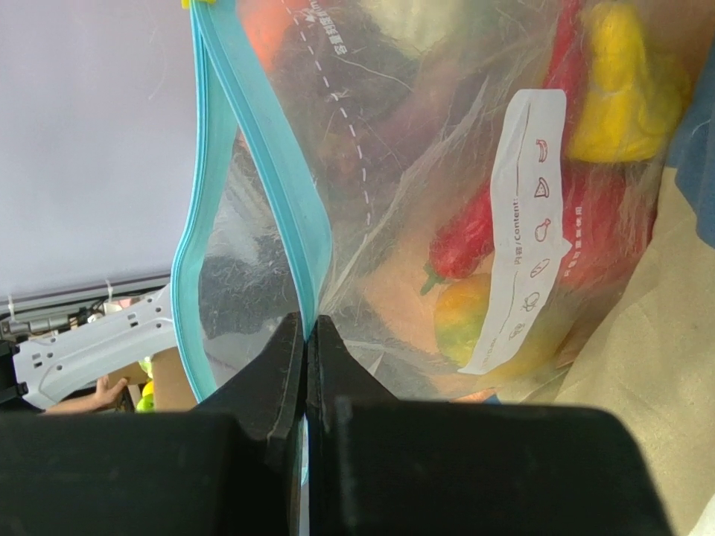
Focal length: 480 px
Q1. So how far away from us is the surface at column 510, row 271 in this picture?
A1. I'd say 0.219m.

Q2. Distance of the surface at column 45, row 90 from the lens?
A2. About 0.587m from the camera.

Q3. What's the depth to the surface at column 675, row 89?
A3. I'd say 0.225m.

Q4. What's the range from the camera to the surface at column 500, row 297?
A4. About 0.224m from the camera.

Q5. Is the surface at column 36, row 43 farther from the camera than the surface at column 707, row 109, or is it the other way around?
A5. The surface at column 36, row 43, by depth.

